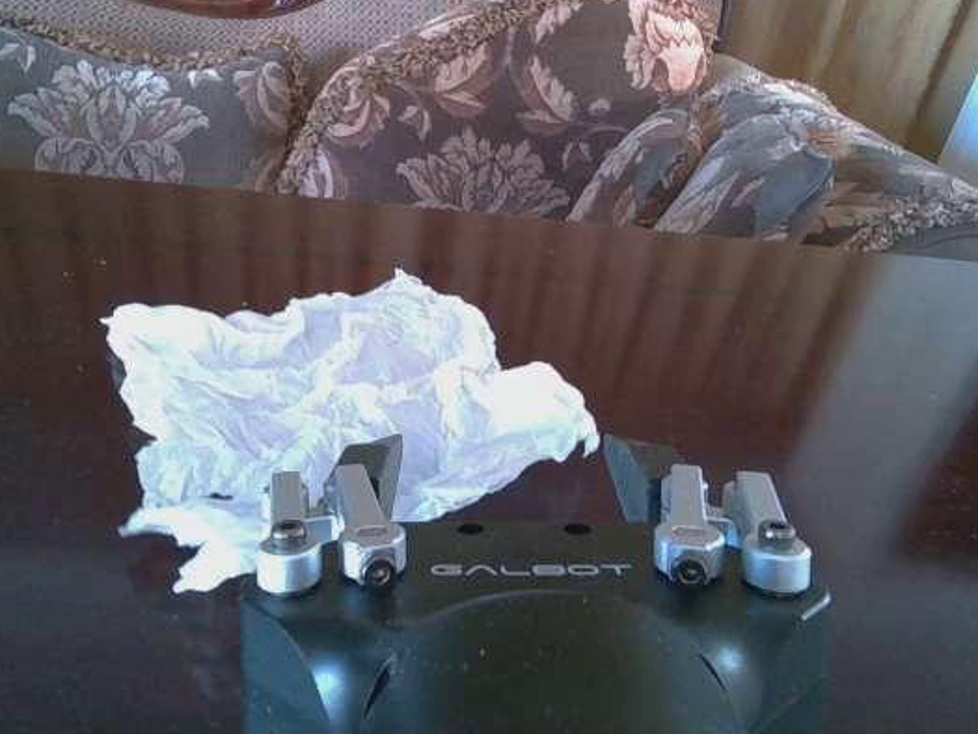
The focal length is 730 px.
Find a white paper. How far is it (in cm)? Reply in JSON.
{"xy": [244, 397], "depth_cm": 25.3}
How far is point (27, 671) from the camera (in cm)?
17.1
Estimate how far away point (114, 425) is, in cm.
24.4
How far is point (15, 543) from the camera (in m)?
0.200
